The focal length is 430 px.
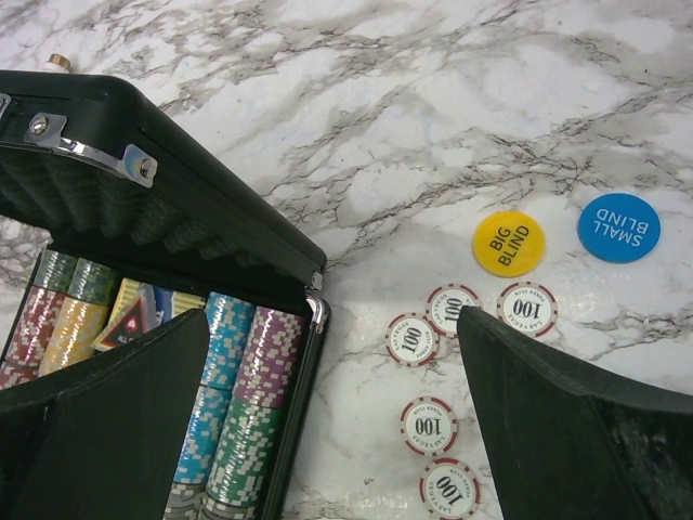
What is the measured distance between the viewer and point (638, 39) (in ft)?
1.061

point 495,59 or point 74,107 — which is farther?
point 495,59

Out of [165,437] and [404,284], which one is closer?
[165,437]

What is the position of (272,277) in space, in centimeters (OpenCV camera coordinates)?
(-5.7, 1.2, 31.8)

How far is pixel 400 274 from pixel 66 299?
28.9 centimetres

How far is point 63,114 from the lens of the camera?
0.126 meters

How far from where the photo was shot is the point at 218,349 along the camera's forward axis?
1.032 feet

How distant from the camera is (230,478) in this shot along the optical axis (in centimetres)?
28.7

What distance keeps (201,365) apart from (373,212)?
0.235 m

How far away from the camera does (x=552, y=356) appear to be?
0.096 meters

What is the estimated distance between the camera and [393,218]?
13.67 inches

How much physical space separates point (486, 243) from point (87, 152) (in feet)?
0.876

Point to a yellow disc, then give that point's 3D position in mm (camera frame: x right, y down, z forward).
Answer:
(508, 243), at (118, -14, 315)

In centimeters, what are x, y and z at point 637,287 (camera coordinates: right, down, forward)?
(19.5, 1.7, 28.5)

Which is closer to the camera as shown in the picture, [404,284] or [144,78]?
[404,284]

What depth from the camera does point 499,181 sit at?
1.080 feet

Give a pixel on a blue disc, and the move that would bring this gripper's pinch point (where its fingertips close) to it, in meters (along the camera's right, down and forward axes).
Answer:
[618,226], offset (0.193, -0.044, 0.143)

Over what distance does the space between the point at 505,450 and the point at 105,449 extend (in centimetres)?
9.1

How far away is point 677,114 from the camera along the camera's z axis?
30.3 cm
